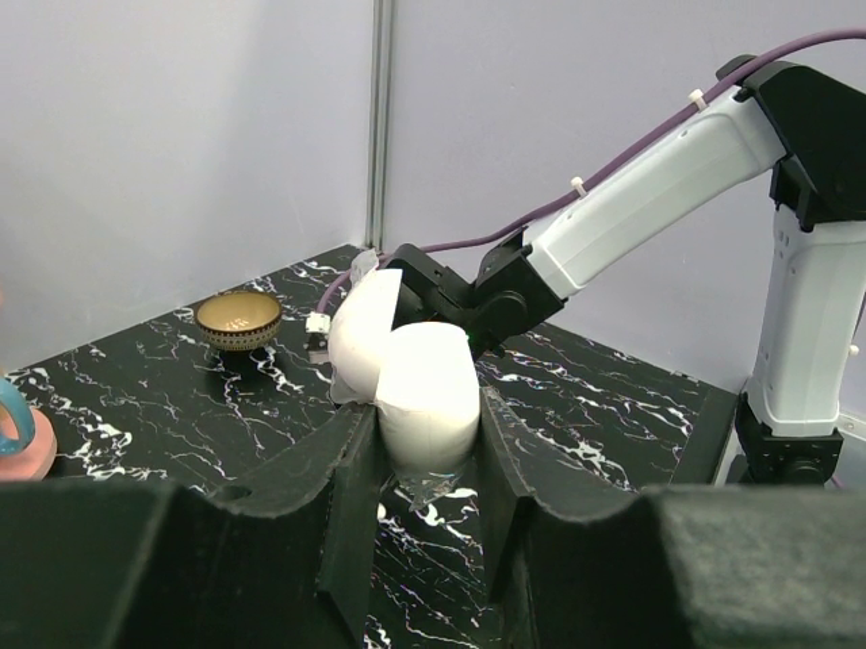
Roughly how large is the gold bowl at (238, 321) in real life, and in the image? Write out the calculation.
Real size ≈ 10.6 cm
Opposite edges: (196, 321), (280, 321)
Size in pixels = 280 - 196 = 84 px
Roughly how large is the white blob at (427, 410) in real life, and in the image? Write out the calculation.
Real size ≈ 3.6 cm
Opposite edges: (424, 323), (430, 472)
Size in pixels = √((430 - 424)² + (472 - 323)²) = 149 px
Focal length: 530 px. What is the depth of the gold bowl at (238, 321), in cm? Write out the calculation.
Depth = focal length · real size / size in pixels = 530 · 10.6 / 84 = 66.9 cm
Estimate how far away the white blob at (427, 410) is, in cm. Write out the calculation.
Depth = focal length · real size / size in pixels = 530 · 3.6 / 149 = 12.8 cm
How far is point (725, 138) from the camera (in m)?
0.343
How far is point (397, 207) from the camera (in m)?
1.055
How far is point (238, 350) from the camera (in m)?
0.678
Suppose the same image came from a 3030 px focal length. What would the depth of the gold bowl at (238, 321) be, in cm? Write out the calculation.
Depth = focal length · real size / size in pixels = 3030 · 10.6 / 84 = 382.4 cm
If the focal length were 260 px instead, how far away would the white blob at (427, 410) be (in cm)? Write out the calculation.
Depth = focal length · real size / size in pixels = 260 · 3.6 / 149 = 6.3 cm
